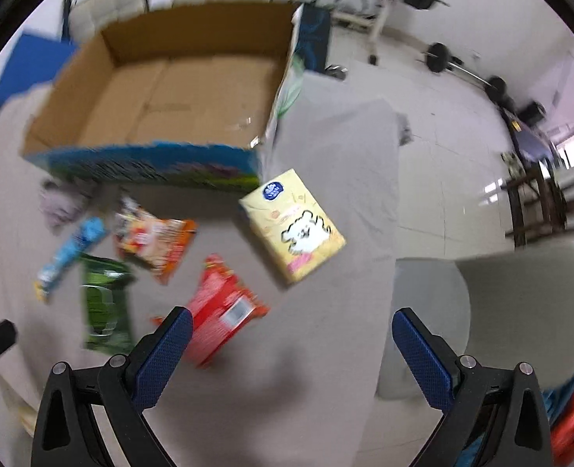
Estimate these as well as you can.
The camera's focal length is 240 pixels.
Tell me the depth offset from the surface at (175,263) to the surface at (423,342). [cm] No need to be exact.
-16cm

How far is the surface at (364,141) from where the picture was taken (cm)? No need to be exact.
31cm

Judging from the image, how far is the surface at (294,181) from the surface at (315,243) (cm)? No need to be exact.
6cm

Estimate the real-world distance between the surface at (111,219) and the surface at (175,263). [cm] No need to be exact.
11cm

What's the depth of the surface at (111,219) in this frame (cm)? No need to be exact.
25cm

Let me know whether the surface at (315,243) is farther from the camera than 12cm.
yes

